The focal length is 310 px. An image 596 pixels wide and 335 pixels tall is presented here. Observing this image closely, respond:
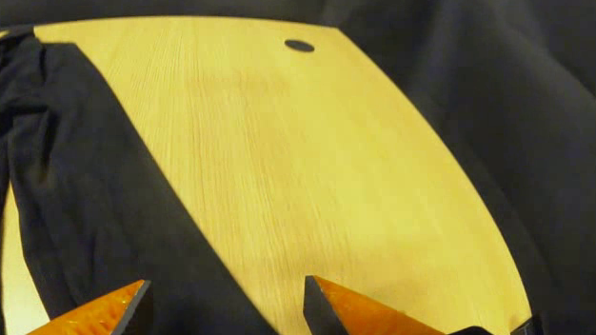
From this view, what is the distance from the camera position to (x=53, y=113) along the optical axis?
0.800ft

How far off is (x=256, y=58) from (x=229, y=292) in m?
0.36

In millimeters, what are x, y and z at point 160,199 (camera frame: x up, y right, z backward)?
(-26, -101, -215)

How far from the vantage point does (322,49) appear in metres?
0.51

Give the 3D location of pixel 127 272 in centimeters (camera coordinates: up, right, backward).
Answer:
(-7.6, -10.5, -16.7)

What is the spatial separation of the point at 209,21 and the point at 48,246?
1.736 feet

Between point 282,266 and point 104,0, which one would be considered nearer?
point 282,266

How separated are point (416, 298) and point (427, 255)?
0.04m

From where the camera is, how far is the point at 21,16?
0.46 metres

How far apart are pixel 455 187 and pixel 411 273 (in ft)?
0.46

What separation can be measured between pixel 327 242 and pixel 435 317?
4.43 inches

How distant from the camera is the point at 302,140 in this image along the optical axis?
1.001ft

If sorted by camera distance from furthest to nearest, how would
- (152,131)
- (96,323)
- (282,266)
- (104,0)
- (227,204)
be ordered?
(104,0) → (152,131) → (227,204) → (282,266) → (96,323)

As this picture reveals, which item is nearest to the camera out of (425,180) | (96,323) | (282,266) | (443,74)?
(96,323)

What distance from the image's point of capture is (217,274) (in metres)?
0.18

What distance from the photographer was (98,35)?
0.42 meters

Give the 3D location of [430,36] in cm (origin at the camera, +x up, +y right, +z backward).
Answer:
(37.3, 36.1, -69.5)

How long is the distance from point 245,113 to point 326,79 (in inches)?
6.20

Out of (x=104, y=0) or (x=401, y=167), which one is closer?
(x=401, y=167)

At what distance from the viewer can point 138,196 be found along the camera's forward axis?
0.21 m

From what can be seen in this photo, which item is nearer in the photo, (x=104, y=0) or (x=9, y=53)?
(x=9, y=53)

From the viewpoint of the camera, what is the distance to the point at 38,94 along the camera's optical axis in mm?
255

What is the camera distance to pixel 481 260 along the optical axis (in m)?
0.25
